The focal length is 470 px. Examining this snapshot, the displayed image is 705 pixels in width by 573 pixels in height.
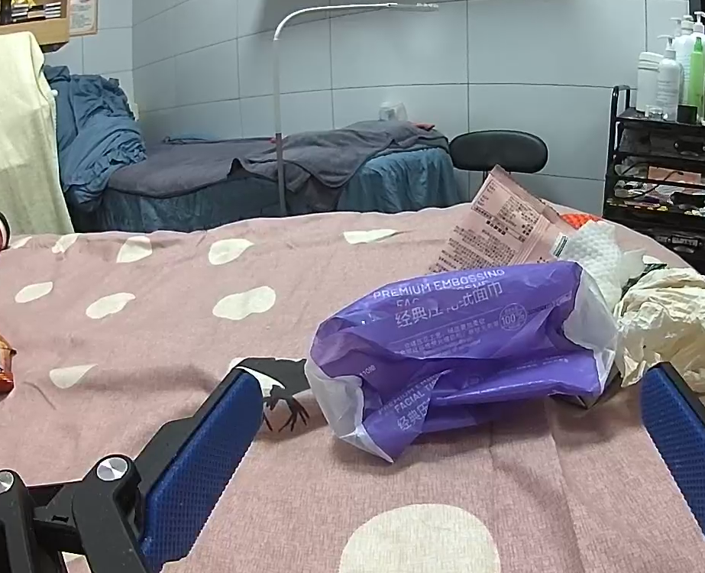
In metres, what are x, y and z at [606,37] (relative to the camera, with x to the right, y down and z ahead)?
(0.741, -0.755, 1.120)

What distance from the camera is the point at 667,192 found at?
27.40 inches

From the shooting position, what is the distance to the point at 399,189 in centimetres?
119.8

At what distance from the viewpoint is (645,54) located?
0.875 meters

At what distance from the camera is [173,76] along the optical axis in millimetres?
2430

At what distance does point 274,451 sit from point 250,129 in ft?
6.982

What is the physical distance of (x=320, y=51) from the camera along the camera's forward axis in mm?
1764

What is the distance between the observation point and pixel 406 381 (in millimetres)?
248

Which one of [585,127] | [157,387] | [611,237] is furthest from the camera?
[585,127]

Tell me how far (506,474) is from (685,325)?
4.69 inches

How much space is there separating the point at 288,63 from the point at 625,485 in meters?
2.056

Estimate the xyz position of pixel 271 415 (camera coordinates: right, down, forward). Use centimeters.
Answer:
(-5.1, 7.8, 27.4)

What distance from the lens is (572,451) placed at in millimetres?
206

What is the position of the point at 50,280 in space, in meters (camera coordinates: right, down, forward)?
(-0.487, 0.005, 0.637)

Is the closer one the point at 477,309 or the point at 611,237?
the point at 477,309

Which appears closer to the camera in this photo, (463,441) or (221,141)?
(463,441)

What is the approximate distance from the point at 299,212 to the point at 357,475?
3.096 ft

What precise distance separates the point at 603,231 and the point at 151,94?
301.0cm

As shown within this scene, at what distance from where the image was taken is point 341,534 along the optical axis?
0.196 meters

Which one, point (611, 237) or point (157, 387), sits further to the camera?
point (157, 387)

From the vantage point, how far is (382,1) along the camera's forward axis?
1.521 metres

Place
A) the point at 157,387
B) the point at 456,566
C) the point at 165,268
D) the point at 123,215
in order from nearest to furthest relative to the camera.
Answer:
the point at 456,566 < the point at 157,387 < the point at 165,268 < the point at 123,215

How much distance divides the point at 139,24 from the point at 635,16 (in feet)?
9.450
